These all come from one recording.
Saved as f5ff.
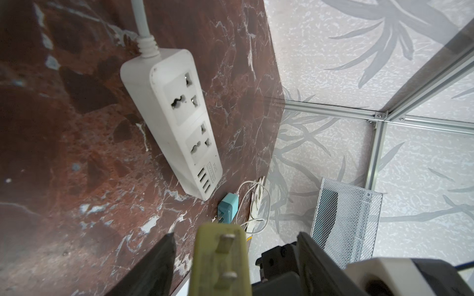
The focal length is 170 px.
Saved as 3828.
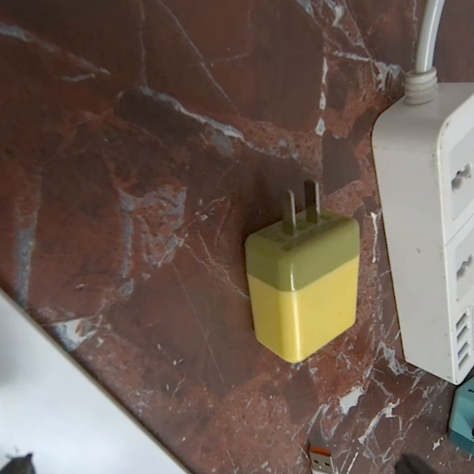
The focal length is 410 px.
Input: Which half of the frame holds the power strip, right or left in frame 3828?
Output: Right.
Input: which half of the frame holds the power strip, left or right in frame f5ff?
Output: Left.
